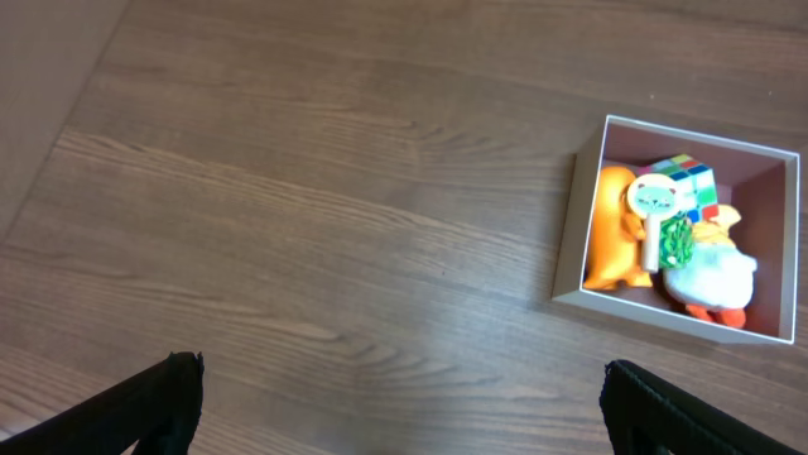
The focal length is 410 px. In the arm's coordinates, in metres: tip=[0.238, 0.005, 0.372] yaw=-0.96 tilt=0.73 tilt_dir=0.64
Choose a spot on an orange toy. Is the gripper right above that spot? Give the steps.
Orange toy: at (615, 233)
Spot straight below the gripper: (411, 350)
Offset right in the image ≈ 0.212 m
Offset up in the image ≈ 0.119 m
Image right, in the arm's axes = (cos(yaw), sin(yaw)) = (cos(-0.96), sin(-0.96)) = (0.574, -0.819)
Image up, in the arm's axes = (-sin(yaw), cos(yaw)) = (0.819, 0.574)
Move = offset right × image right + offset up × image up = 0.212 × (0.574, -0.819) + 0.119 × (0.819, 0.574) = (0.219, -0.105) m
New position = tip + move = (0.238, 0.005) + (0.219, -0.105) = (0.457, -0.100) m
Distance to move = √(0.219² + (-0.105)²) = 0.243 m
Lined up (within 0.02 m)? 0.243 ≥ 0.02, so no
